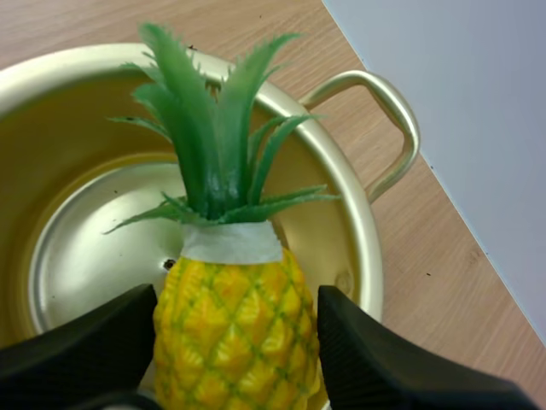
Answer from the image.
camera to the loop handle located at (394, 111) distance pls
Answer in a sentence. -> Seen from the camera, the loop handle located at (394, 111) lies at a depth of 13.3 cm.
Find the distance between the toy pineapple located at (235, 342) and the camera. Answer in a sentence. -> The camera sees the toy pineapple located at (235, 342) at a depth of 8.6 cm.
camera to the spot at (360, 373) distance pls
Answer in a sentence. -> The distance between the lens and the spot at (360, 373) is 7.2 cm.
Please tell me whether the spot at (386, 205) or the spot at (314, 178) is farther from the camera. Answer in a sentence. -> Between the spot at (386, 205) and the spot at (314, 178), the one lying at greater depth is the spot at (386, 205).
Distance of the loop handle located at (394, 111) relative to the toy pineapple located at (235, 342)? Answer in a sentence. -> The distance from the toy pineapple located at (235, 342) to the loop handle located at (394, 111) is 10.5 cm.
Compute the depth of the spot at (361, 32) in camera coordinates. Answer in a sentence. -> Seen from the camera, the spot at (361, 32) lies at a depth of 24.6 cm.
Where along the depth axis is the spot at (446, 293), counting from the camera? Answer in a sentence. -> The distance from the camera to the spot at (446, 293) is 23.9 cm.
